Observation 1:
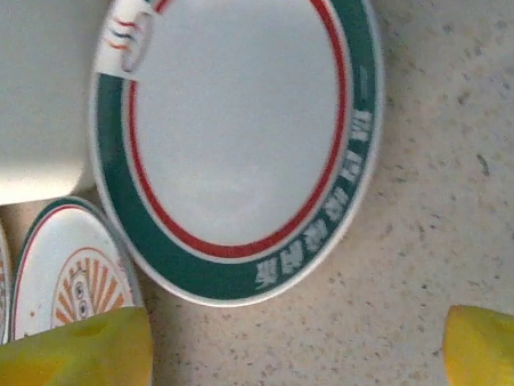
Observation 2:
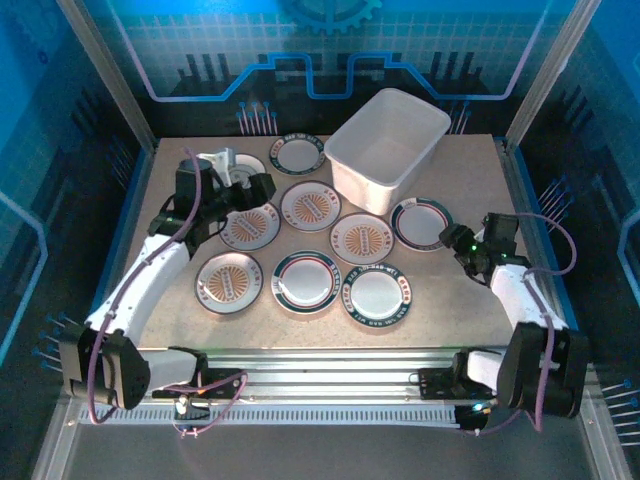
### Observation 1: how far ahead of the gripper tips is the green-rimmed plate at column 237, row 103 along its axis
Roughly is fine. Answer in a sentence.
The approach depth from the fingertips to the green-rimmed plate at column 237, row 103 is about 133 millimetres.

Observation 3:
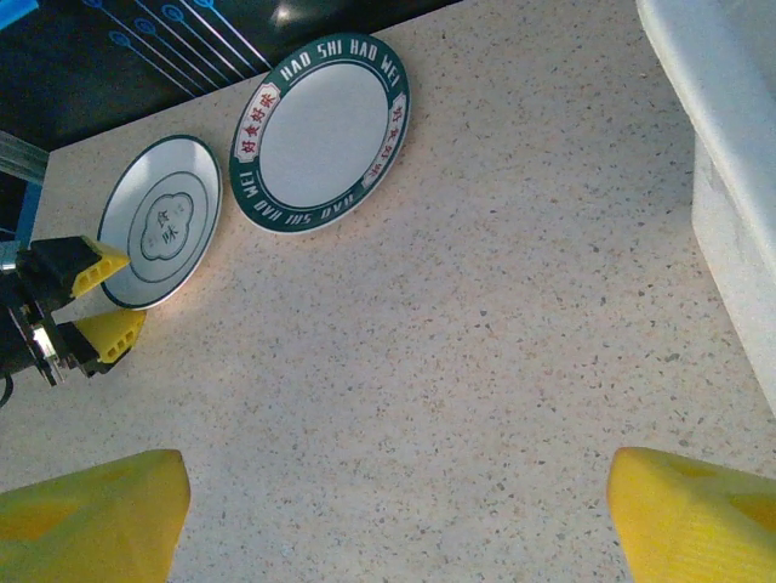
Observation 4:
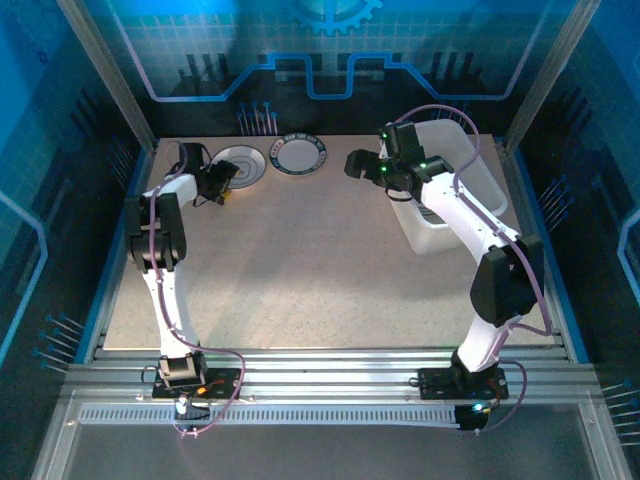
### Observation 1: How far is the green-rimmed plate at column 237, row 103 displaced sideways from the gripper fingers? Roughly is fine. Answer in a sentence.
To line the gripper up with the green-rimmed plate at column 237, row 103, it needs to move 27 millimetres left.

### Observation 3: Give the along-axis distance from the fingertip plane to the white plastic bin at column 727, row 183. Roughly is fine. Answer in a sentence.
Along the tool axis, the white plastic bin at column 727, row 183 sits beyond the tool tip by 39 millimetres.

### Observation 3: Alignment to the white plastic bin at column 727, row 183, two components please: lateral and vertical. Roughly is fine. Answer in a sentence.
Pointing the fingers straight at the white plastic bin at column 727, row 183 calls for a shift of 75 millimetres right and 48 millimetres up.

